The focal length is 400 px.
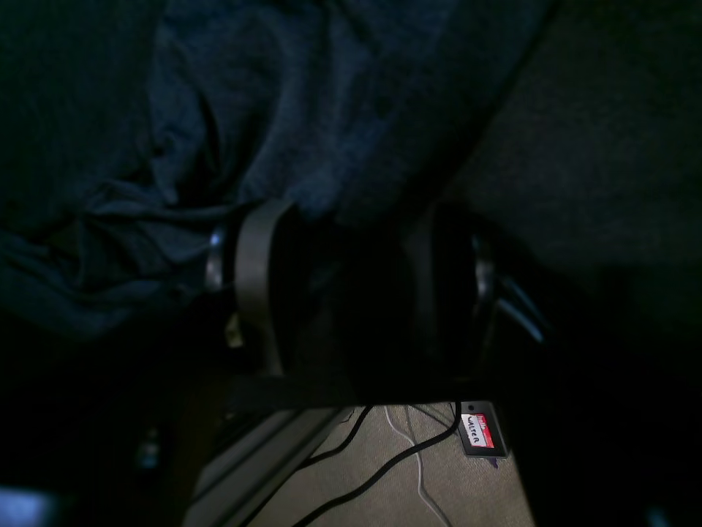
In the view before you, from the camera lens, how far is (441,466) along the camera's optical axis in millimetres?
977

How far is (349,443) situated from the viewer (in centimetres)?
110.6

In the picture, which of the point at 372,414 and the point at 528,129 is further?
the point at 372,414

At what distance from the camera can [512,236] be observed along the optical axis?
100 millimetres

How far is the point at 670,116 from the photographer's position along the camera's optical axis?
3.27 inches

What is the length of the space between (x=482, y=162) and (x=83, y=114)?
182 millimetres

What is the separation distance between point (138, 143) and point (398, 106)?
112mm

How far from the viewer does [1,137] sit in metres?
0.228

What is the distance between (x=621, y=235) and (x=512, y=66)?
4.7 centimetres

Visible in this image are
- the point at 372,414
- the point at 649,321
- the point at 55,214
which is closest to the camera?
the point at 649,321

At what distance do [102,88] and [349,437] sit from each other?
107.4 centimetres

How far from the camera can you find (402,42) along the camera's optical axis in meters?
0.098

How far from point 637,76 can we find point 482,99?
32 mm

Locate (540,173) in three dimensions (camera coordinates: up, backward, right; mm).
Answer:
(22, -98, 47)

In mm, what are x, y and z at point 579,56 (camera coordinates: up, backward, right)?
(46, -89, 52)

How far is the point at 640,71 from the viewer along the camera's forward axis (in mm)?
84

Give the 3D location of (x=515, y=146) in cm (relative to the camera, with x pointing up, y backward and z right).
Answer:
(2.9, -9.8, 4.1)

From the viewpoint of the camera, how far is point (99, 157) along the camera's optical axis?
180 millimetres

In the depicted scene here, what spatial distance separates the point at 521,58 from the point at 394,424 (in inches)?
40.92

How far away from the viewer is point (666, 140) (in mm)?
84

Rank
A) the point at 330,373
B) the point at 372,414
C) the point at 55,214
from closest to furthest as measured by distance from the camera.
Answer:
the point at 330,373, the point at 55,214, the point at 372,414

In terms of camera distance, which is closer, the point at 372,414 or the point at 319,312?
the point at 319,312

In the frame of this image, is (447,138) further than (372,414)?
No
